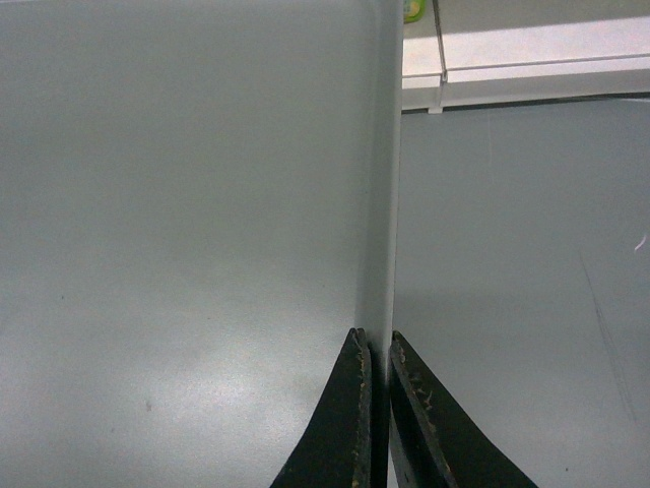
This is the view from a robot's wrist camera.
Prompt: point 172,390 vs point 430,441, which is further away
Response: point 172,390

Prompt: Can you estimate how far point 37,362 is from point 430,441 (centimetres)?
Response: 11.3 cm

Prompt: how far apart point 25,298 and point 172,390
In centimetres, please.
Response: 5.9 cm

Prompt: Guess how far point 25,298 is from the lens. In centimetres, please.
Response: 12.4 cm

